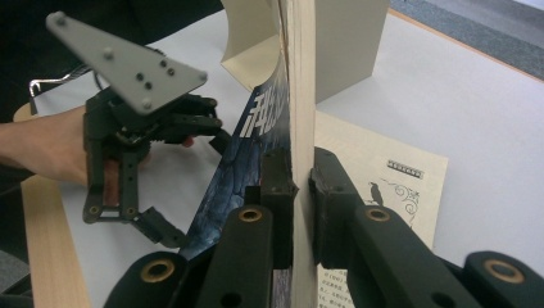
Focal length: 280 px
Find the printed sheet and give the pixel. (386, 180)
